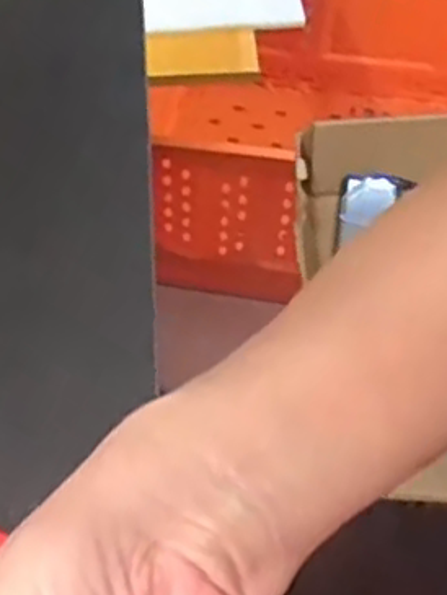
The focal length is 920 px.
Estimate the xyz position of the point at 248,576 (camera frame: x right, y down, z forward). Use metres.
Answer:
(0.005, 0.069, 0.246)

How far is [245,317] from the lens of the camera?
1.246 m

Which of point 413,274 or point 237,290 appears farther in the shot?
point 237,290

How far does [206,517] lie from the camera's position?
0.238 m

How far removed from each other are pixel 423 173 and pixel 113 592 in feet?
2.318

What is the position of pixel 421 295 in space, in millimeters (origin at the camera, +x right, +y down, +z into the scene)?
(60, -2, 295)

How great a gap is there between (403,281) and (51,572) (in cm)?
14.2

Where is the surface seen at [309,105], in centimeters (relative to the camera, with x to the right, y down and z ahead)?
(13.6, -30.6, 146.6)

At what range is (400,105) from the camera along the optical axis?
144.9 centimetres

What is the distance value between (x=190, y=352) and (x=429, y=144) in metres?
0.499

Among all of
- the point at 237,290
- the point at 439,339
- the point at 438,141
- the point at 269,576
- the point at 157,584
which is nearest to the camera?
the point at 157,584

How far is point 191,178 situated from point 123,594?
0.876 meters

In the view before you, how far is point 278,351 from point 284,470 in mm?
37

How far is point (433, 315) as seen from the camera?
294 mm

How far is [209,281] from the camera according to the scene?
1.235 meters

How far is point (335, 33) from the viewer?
4.501ft

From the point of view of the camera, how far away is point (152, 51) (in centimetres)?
80.2

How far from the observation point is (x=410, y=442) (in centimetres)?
27.9

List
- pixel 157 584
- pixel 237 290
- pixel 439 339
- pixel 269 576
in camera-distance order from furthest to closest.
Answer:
pixel 237 290 > pixel 439 339 > pixel 269 576 > pixel 157 584

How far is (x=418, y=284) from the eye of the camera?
0.296m

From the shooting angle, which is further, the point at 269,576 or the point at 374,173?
the point at 374,173

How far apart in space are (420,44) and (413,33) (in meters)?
0.025

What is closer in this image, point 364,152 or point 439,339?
point 439,339
